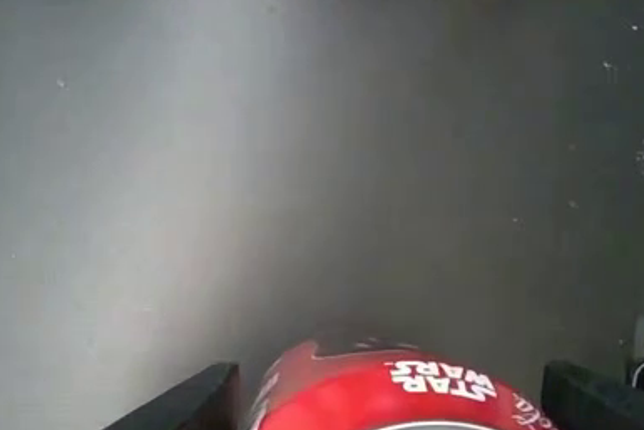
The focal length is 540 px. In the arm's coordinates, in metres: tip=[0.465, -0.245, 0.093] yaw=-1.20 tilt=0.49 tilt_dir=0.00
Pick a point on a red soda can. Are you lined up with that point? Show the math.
Red soda can: at (388, 410)
Spot straight below the gripper: (392, 390)
Gap right in the image: about -0.011 m
Gap up in the image: about 0.000 m
Image right, in the arm's axes = (cos(yaw), sin(yaw)) = (cos(-1.20), sin(-1.20)) = (0.362, -0.932)
Image up, in the arm's axes = (-sin(yaw), cos(yaw)) = (0.932, 0.362)
Move = gap right * image right + gap up * image up = -0.011 * (0.362, -0.932) + 0.000 * (0.932, 0.362) = (-0.004, 0.010) m
Goal = tip + move = (0.465, -0.245) + (-0.004, 0.010) = (0.461, -0.235) m
Length of the move = sqrt((-0.004)^2 + 0.010^2) = 0.011 m
Lined up (within 0.02 m)? 0.011 < 0.02, so yes
